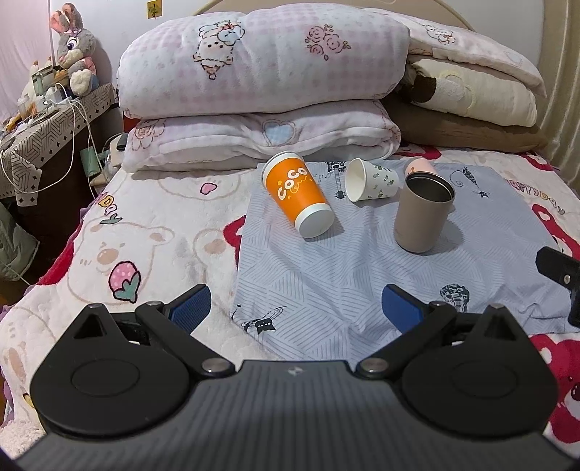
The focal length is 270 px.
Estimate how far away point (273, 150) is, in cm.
53.4
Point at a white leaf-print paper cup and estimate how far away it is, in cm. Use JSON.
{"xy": [371, 180], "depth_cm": 41.4}
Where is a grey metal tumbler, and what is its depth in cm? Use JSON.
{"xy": [422, 213], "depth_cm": 32.0}
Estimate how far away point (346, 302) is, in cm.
31.3
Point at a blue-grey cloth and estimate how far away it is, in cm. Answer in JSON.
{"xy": [362, 275], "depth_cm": 33.8}
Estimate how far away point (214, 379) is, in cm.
5.5
